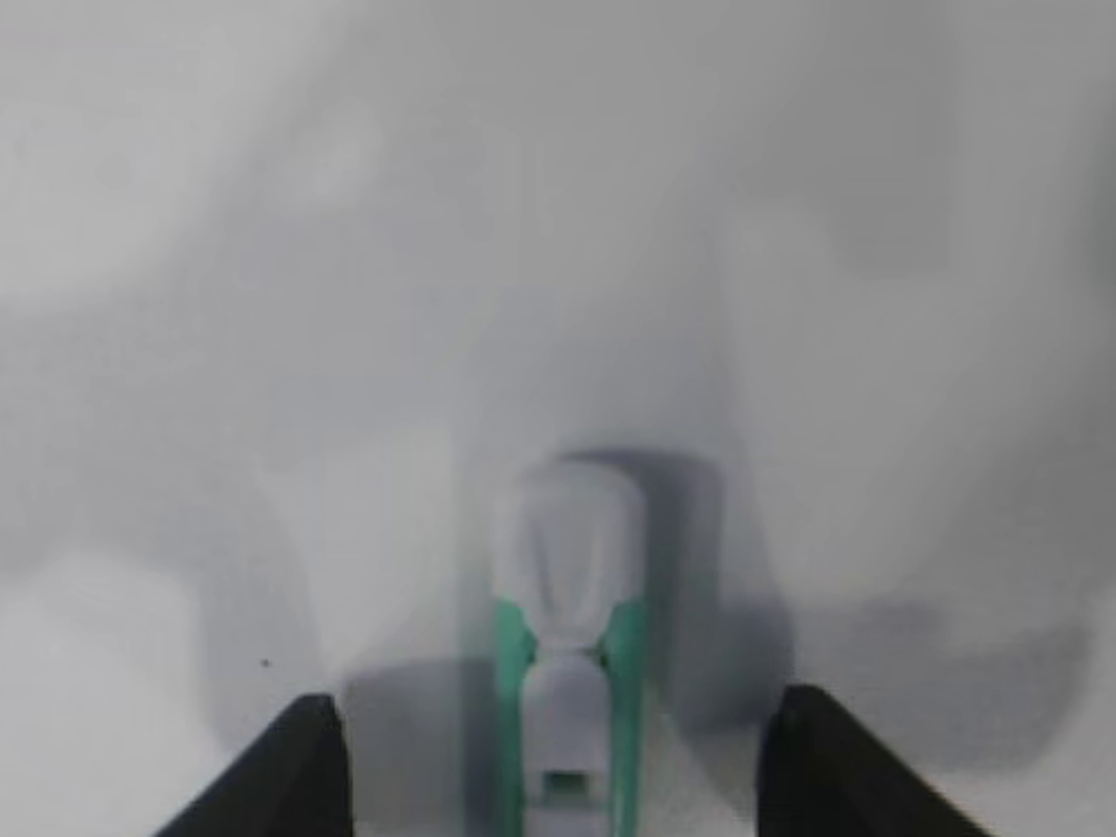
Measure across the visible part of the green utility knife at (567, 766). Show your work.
Real size ~ 1.4 cm
Endpoints: (501, 767), (637, 766)
Size in pixels = sqrt((637 - 501)**2 + (767 - 766)**2) = 136 px
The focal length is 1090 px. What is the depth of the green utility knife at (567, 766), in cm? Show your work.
Distance = focal length * real size / size in pixels = 1090 * 1.4 / 136 = 11.2 cm
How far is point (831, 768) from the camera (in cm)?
9.7
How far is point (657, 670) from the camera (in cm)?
12.1
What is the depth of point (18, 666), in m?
0.122
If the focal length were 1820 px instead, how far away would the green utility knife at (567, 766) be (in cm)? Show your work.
Distance = focal length * real size / size in pixels = 1820 * 1.4 / 136 = 18.7 cm
